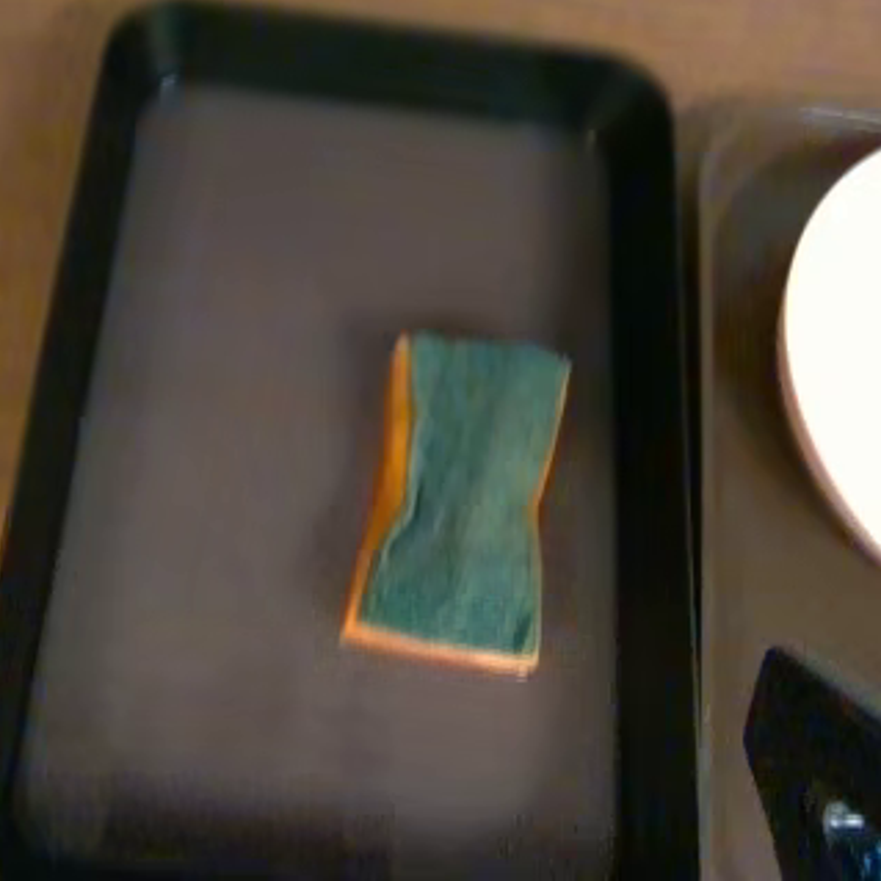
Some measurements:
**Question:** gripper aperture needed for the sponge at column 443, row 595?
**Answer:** 4.6 cm

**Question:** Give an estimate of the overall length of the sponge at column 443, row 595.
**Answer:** 9.4 cm

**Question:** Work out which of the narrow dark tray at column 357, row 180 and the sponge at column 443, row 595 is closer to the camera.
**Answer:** the sponge

